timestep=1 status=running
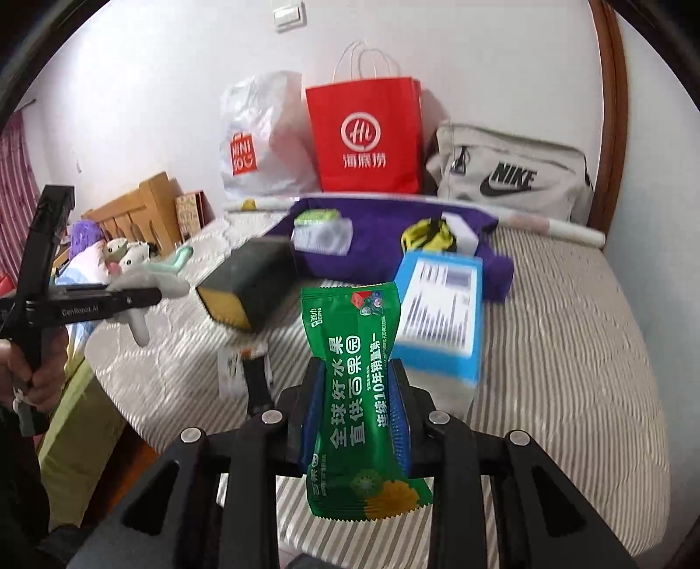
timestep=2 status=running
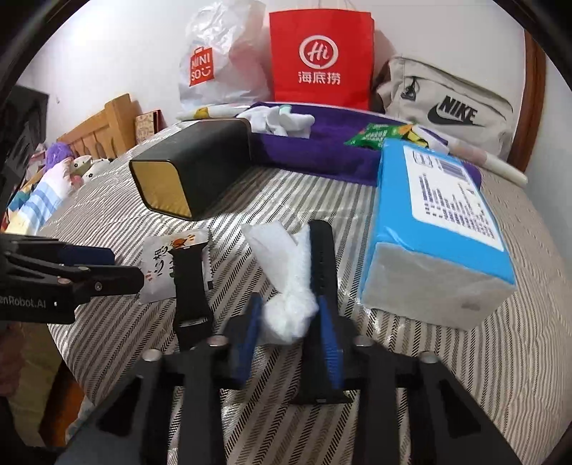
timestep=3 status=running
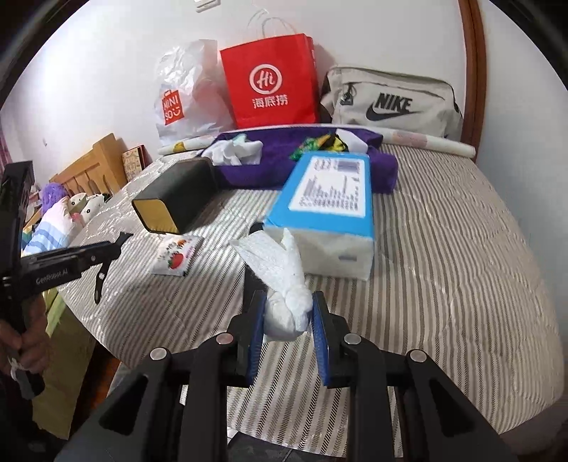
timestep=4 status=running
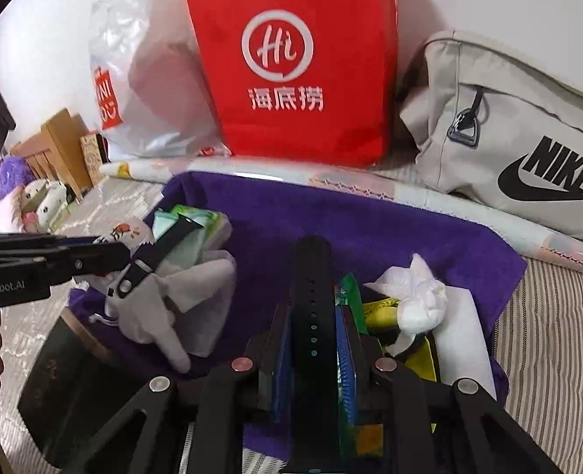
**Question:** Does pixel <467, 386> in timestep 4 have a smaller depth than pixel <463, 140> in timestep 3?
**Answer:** Yes

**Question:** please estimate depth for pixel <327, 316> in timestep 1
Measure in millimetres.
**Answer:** About 137 mm

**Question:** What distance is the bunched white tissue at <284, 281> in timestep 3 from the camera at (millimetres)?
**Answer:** About 122 mm

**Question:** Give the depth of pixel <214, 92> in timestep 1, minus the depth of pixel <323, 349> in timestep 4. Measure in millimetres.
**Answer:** 469 mm

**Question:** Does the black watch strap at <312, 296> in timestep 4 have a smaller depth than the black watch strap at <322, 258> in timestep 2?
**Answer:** Yes

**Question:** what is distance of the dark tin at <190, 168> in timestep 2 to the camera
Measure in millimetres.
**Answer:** About 162 mm

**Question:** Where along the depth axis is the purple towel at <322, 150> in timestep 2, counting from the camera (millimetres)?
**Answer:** About 219 mm

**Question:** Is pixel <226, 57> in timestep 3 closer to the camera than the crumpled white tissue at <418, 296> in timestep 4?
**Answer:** No

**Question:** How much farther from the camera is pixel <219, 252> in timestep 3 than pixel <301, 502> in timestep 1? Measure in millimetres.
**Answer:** 83 mm

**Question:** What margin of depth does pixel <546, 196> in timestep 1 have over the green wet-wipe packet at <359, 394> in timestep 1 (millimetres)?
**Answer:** About 282 mm

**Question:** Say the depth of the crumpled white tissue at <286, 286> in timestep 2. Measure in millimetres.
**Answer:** About 127 mm

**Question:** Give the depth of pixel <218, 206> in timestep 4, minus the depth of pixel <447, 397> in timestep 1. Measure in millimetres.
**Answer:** 101 mm

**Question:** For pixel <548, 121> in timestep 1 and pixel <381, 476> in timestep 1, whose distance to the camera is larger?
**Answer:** Pixel <548, 121> in timestep 1

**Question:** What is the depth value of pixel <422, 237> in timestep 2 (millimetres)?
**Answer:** About 87 mm

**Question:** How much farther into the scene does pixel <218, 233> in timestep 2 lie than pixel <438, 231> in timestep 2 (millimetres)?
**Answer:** About 89 mm

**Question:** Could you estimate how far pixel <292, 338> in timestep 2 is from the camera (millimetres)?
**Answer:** About 106 mm

